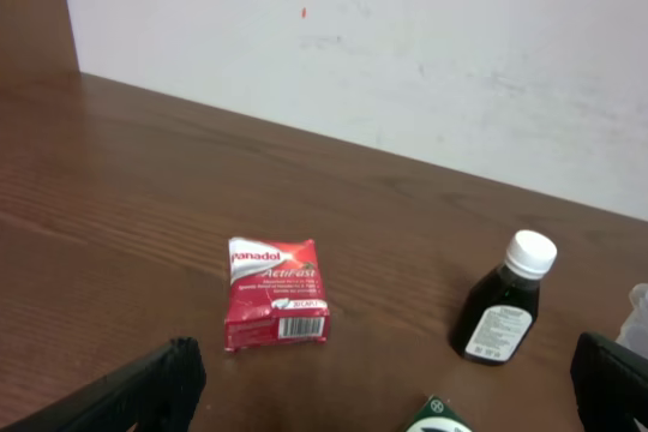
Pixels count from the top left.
1. Suppose a half-photo thumbnail must include the bottle at (499, 312). Which half, right or left, should it show?
Right.
2. Scanned at equal distance, which of the red Panadol box at (277, 313) or the white cap at (532, 251) would fill more pixels of a time-of-flight sensor's image?
The red Panadol box.
